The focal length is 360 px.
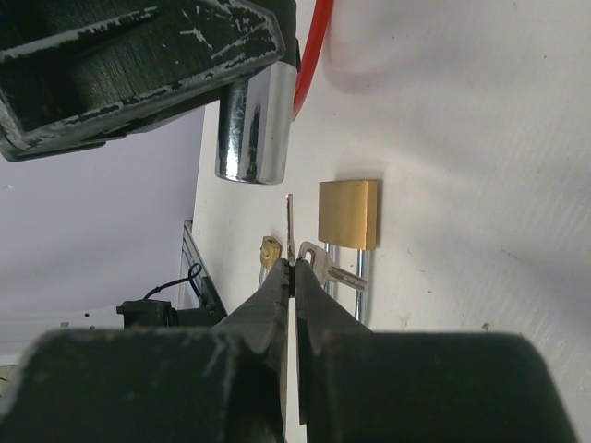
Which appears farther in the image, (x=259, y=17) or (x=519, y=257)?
(x=519, y=257)

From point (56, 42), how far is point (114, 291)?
0.80 meters

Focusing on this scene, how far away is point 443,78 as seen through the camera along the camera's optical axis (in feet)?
0.62

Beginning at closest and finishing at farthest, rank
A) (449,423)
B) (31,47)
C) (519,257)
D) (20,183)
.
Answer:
(449,423) < (31,47) < (519,257) < (20,183)

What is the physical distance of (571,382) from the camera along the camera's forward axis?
0.14m

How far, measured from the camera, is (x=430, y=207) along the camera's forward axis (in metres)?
0.20

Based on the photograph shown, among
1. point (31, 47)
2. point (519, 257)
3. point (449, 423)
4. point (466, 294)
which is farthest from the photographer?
point (466, 294)

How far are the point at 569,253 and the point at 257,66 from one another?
0.14 m

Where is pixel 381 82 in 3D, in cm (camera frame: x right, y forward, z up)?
(5.5, 23.2, 9.2)

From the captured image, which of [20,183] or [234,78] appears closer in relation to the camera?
[234,78]

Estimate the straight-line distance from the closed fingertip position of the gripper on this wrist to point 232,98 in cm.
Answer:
7.0

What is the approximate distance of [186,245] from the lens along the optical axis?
0.77 m

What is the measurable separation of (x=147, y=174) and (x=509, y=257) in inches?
27.44

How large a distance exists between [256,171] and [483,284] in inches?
4.83

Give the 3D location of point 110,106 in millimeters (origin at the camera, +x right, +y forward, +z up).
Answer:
(-54, 102, 34)

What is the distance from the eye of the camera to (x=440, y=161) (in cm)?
19.2

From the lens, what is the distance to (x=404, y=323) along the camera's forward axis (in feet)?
0.70

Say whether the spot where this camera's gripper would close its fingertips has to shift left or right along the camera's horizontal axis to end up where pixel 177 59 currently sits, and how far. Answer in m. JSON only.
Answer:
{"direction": "left", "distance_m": 0.034}

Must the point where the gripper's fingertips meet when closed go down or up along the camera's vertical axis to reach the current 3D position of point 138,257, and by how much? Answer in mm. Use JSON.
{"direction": "down", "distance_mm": 57}

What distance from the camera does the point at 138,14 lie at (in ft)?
0.33

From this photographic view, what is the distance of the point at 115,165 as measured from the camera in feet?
2.26

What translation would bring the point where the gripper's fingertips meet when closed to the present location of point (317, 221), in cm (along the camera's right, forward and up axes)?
(1.8, 15.2, 2.0)

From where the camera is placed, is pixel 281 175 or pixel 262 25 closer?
pixel 262 25

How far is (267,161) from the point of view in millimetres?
118

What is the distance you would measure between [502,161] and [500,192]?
0.01m

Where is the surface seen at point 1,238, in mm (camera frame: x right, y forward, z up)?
(-538, 648, -26)

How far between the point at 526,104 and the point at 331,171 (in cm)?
15.0
